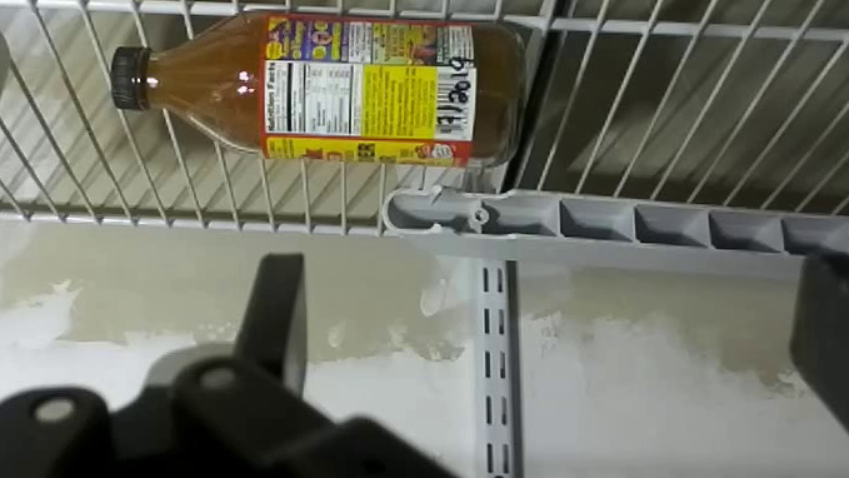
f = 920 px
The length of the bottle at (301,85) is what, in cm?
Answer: 18.9
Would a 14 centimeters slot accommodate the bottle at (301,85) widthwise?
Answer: yes
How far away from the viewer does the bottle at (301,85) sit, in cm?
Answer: 40.9
